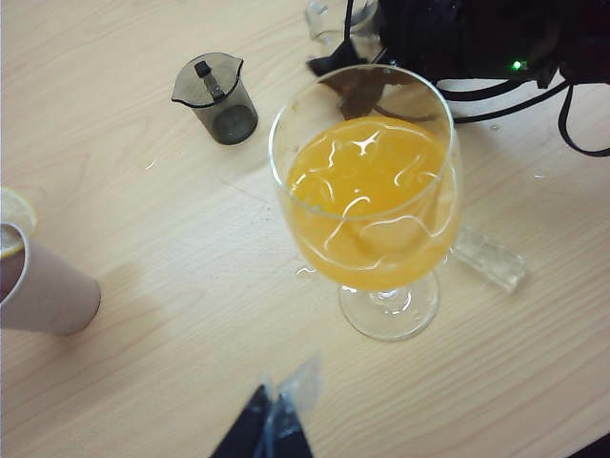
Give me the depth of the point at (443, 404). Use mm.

293

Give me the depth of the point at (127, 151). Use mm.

443

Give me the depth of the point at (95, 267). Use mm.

395

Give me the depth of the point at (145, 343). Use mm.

355

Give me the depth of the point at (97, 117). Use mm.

470

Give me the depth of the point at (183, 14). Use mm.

509

